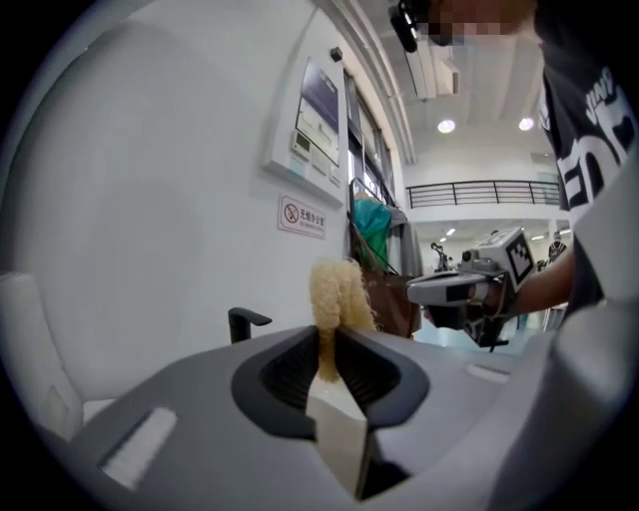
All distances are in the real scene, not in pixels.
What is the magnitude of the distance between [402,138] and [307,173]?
506.0 cm

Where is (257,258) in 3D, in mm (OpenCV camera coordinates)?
(-173, 12, 390)

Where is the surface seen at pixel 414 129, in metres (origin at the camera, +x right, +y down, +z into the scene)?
(2.944, -3.941, 3.454)

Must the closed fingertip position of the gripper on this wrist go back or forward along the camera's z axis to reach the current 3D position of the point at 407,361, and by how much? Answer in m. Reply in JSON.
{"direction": "back", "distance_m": 0.056}

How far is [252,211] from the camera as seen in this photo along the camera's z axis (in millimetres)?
373

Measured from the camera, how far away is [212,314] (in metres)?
0.28

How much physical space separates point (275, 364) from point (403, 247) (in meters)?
0.86

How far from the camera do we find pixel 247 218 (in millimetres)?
363

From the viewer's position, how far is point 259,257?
39.5 centimetres

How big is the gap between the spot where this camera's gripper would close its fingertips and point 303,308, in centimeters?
45.9

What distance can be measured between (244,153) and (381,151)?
4.29 meters

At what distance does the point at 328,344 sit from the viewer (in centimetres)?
10.3

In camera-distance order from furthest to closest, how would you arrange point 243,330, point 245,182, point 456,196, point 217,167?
point 456,196 > point 245,182 > point 217,167 > point 243,330

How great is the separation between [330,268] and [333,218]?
0.60m

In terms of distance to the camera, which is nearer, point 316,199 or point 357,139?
point 316,199

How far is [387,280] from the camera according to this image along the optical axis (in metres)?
0.57

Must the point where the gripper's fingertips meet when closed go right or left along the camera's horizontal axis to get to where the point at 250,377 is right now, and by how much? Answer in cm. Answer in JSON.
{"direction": "left", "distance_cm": 3.6}

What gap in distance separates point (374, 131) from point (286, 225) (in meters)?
4.53

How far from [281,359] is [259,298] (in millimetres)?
364

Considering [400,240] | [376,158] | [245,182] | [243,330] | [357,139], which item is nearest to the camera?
[243,330]

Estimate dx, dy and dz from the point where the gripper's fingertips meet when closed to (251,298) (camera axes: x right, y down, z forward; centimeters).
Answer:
(-19.3, 6.5, 26.1)

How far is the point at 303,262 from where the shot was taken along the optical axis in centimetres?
53.8

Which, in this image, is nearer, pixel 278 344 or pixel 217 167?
pixel 278 344

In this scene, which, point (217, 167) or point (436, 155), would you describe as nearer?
point (217, 167)

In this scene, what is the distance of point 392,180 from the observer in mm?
4036

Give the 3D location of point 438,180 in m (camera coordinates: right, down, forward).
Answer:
(3.625, -2.296, 3.666)

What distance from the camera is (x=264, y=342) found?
0.256ft
